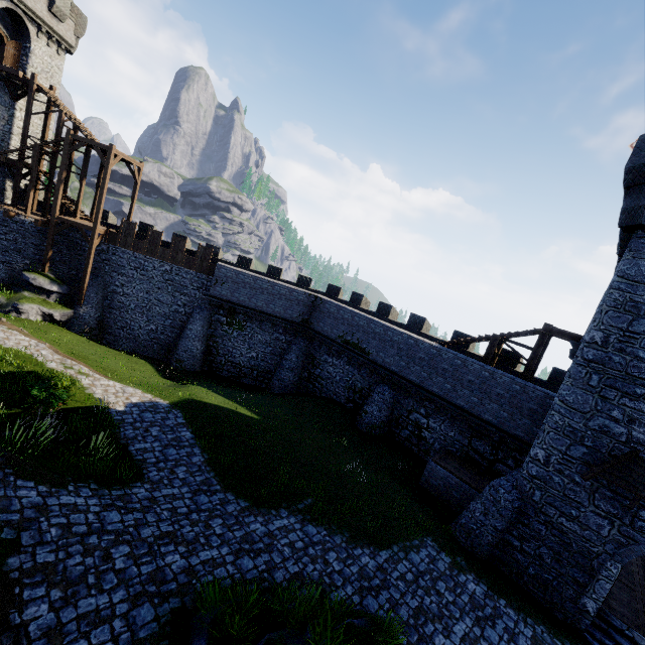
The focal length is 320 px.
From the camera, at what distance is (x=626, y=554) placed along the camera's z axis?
10750 millimetres

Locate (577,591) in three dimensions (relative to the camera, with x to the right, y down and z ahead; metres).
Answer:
(9.01, 9.47, 11.38)

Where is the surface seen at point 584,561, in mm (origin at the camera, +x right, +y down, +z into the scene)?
(9262, 8477, 11422)

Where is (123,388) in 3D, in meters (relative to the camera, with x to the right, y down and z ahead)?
(-10.07, 3.34, 16.31)

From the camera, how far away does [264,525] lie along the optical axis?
10.8 meters

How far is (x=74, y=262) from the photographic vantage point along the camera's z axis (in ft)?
82.3

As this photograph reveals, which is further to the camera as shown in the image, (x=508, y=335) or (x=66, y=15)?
(x=66, y=15)

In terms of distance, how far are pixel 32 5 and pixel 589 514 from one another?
45.1m

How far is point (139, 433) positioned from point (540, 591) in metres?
16.5

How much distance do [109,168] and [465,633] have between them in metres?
31.1

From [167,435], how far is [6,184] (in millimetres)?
28294

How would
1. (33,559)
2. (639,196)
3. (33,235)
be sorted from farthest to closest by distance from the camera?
(33,235)
(639,196)
(33,559)

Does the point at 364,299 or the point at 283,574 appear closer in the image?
the point at 283,574

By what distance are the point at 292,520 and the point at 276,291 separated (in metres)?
17.0

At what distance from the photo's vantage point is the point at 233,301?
1001 inches

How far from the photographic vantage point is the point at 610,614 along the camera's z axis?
11562 millimetres

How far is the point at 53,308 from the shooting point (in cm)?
2369

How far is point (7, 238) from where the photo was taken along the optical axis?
2355 centimetres

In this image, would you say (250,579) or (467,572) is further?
(467,572)

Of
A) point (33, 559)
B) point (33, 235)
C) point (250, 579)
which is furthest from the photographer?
point (33, 235)

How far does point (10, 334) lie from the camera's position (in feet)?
58.1

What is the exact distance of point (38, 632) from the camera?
20.5 feet

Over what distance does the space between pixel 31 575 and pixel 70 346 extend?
1777 centimetres
